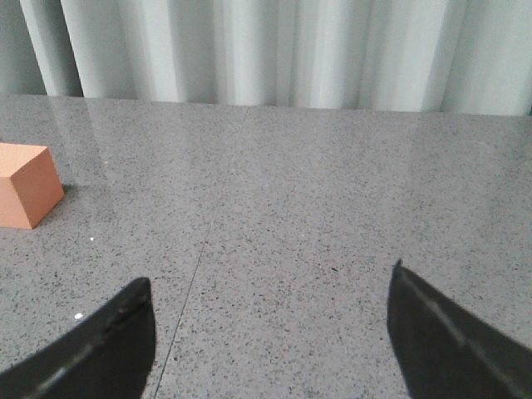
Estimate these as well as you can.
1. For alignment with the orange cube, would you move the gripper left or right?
From what I can see, left.
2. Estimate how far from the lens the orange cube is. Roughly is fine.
Looks like 16 inches.
